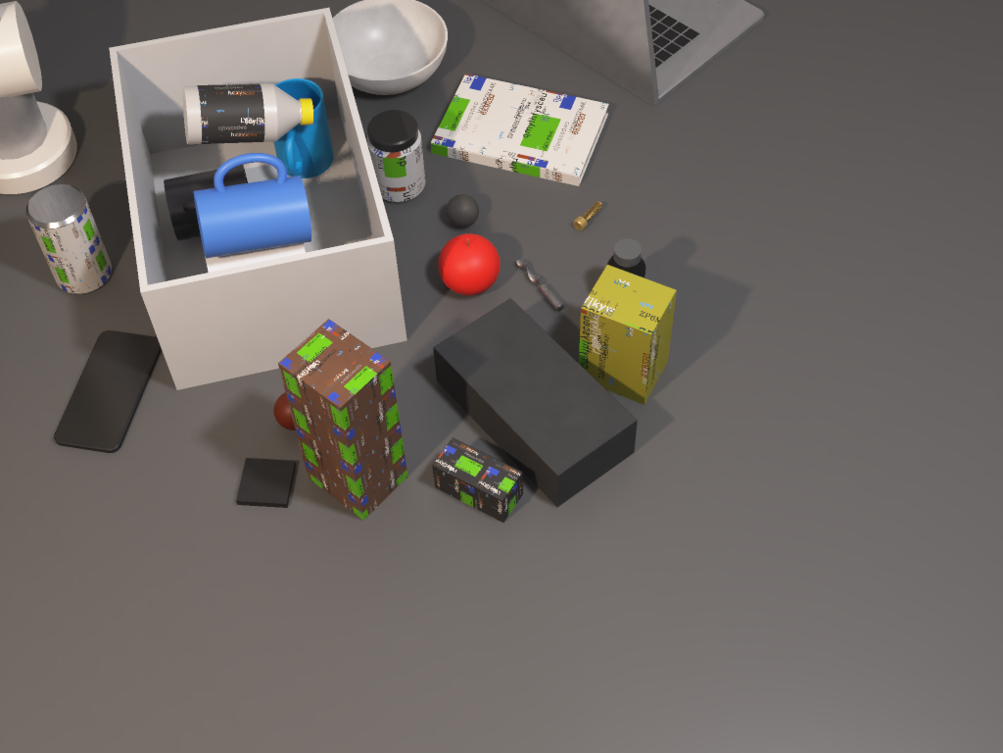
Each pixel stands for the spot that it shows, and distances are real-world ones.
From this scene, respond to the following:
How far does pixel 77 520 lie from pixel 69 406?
0.465 ft

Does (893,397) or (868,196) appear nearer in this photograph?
(893,397)

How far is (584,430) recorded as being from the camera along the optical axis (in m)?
1.400

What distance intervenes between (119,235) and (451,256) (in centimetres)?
41.9

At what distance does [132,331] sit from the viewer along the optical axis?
5.151 ft

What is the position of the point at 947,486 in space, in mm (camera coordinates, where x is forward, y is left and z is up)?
(1425, -462, -114)

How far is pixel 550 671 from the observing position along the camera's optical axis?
51.83 inches

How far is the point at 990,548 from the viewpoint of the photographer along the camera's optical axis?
4.533 ft

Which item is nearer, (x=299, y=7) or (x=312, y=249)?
(x=312, y=249)

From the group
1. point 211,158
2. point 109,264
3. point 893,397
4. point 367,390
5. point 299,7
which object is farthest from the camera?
point 299,7

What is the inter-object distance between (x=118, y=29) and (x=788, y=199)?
0.931 m

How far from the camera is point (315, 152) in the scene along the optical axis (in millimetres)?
1673

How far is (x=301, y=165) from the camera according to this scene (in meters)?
1.676

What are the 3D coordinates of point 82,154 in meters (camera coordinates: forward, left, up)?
(1.739, 0.529, 0.280)

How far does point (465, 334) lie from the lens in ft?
4.842

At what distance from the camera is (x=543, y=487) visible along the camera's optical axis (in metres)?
1.424

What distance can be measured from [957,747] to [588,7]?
956 millimetres
